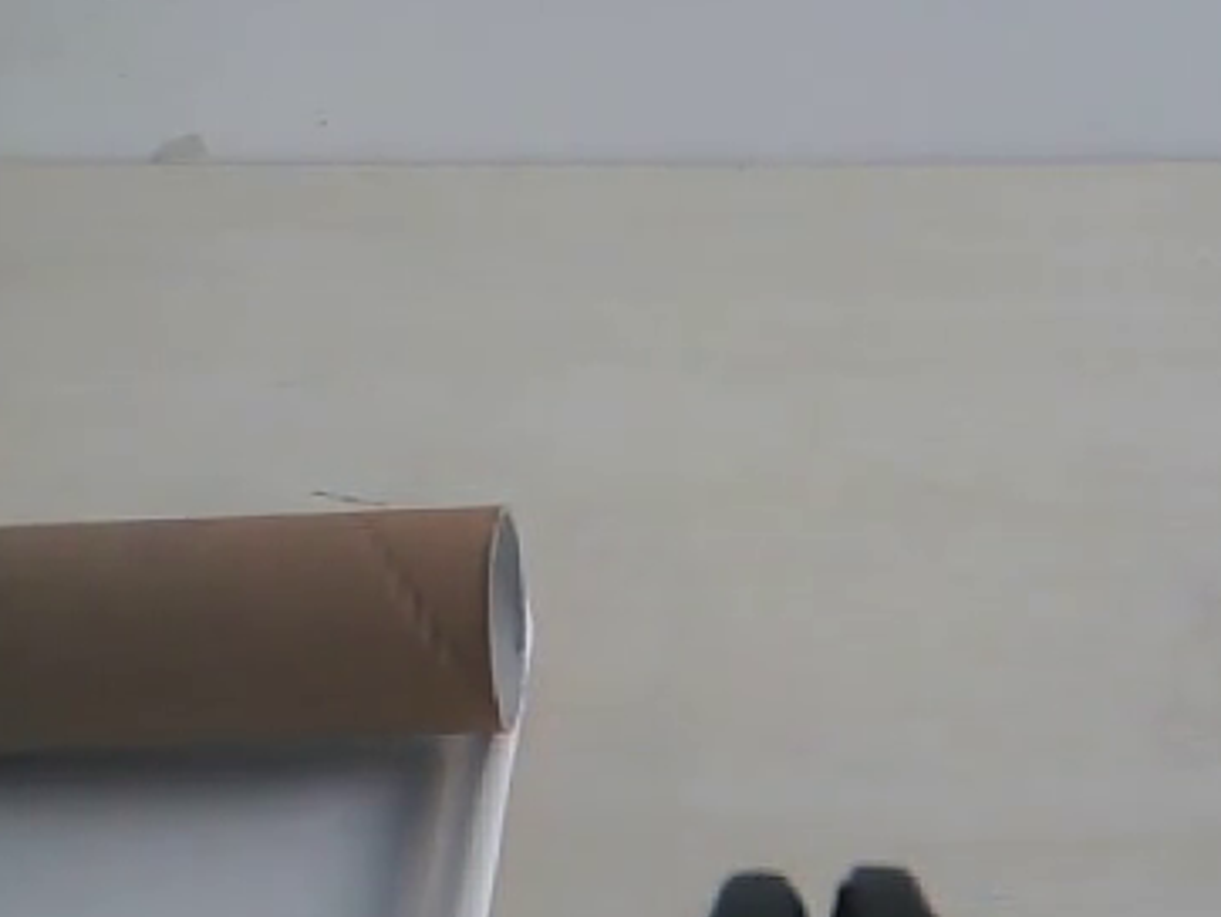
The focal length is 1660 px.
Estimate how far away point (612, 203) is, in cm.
63.6
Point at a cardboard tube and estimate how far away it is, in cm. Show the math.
Location: (109, 635)
Edges: (137, 525), (147, 747)
Size in the image = √((147 − 137)² + (747 − 525)²) = 222 px
True size ≈ 4.7 cm
Distance from the camera = focal length × true size / size in the image = 1660 × 4.7 / 222 = 35.1 cm
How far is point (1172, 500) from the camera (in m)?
0.47
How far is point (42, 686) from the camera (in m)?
0.35
